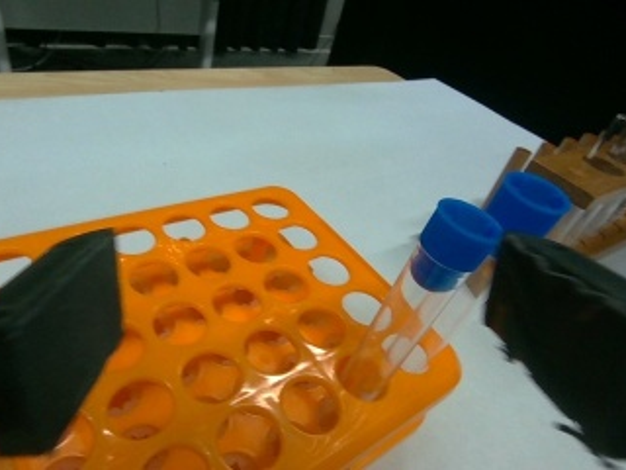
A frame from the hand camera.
Could you tell me how long the blue cap seen at x=460, y=234 is in the real world? ~22 mm.
need width of the blue cap seen at x=460, y=234 ~14 mm.
Looking at this photo, what's the depth of the orange rack? ~161 mm.
Depth estimate for the blue cap seen at x=460, y=234, please. ~95 mm.
